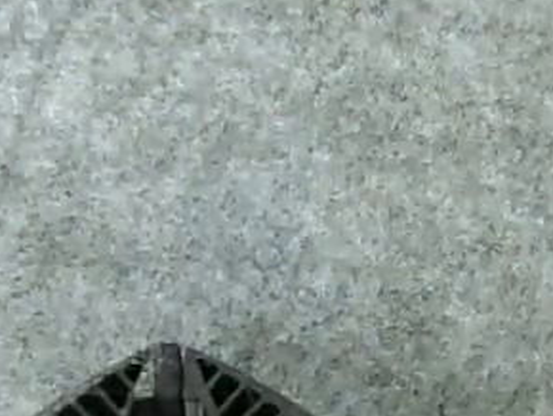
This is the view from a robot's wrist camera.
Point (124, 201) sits 14.0 cm from the camera.
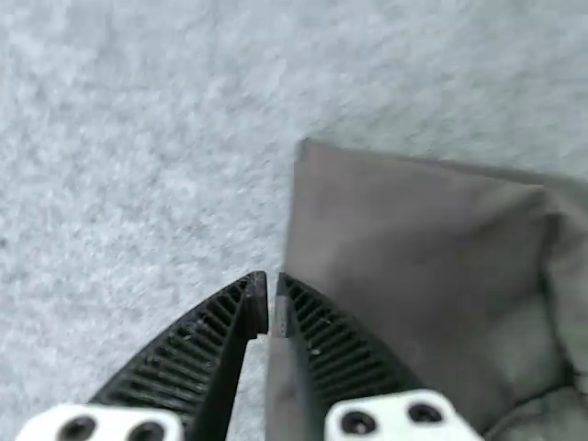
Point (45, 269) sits 16.5 cm from the camera.
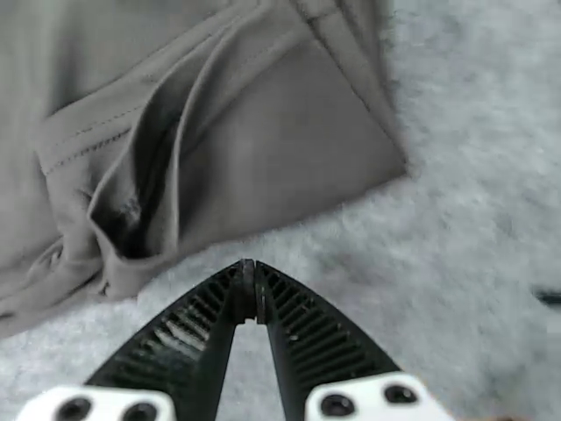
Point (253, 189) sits 16.4 cm from the camera.
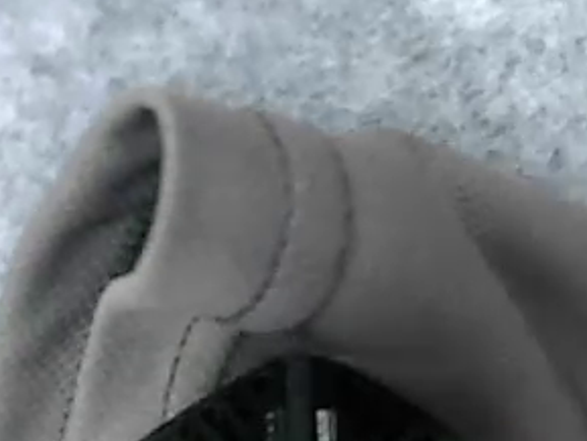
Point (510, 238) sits 9.9 cm from the camera.
